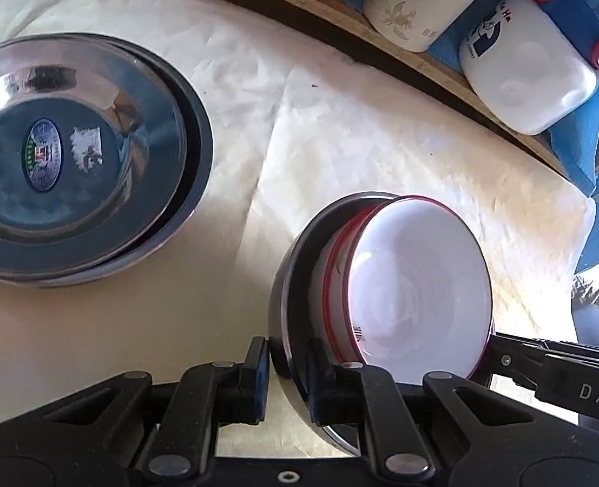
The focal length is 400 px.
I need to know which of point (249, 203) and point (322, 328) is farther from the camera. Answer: point (249, 203)
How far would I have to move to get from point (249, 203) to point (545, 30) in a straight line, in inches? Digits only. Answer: 9.6
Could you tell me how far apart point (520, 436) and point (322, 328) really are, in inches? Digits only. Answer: 3.2
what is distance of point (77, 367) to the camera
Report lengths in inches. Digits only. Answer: 5.8
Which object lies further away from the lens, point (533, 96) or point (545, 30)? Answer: point (533, 96)
